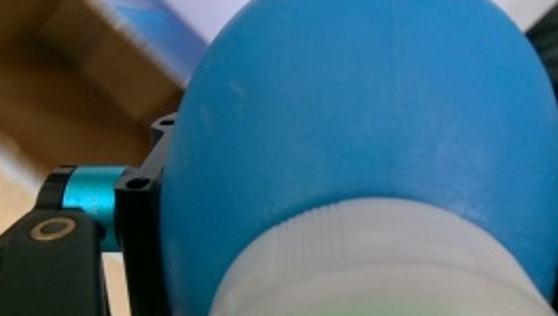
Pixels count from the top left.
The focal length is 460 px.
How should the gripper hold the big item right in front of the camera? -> Grip it gently but firmly around its smooth, rounded sides, without pressing on the cap.
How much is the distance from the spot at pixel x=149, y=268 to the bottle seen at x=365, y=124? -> Roughly 5.5 cm
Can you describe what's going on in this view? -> A smooth blue rounded object with a translucent whitish cap fills most of the view, very close to the camera. Black gripper parts with a shiny teal piece sit along its left side. Behind it, out of focus, are what looks like an open brown cardboard box and some pale surfaces.
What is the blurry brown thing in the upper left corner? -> It looks like an open cardboard box
